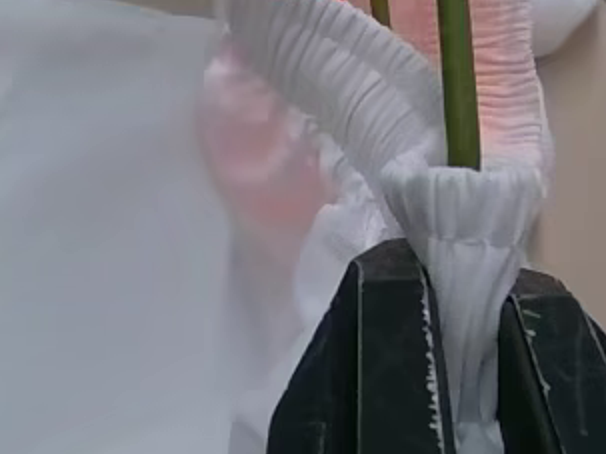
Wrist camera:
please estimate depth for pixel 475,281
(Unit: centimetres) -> 7.5 centimeters
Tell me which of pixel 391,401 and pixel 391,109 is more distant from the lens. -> pixel 391,109
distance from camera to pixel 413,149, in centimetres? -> 8.9 centimeters
